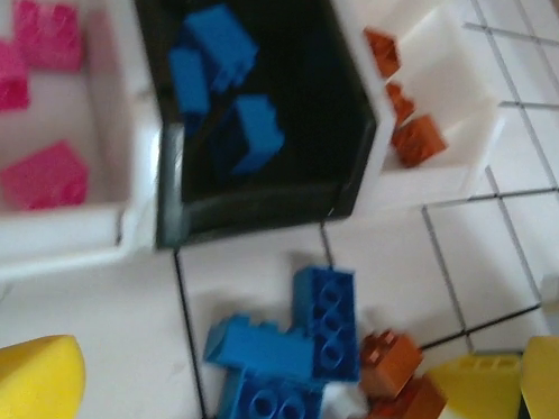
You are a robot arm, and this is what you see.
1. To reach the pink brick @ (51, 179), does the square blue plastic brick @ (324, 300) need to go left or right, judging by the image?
Left
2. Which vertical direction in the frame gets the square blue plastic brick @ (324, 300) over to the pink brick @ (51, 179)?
Up
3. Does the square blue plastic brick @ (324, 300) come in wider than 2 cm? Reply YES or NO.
YES
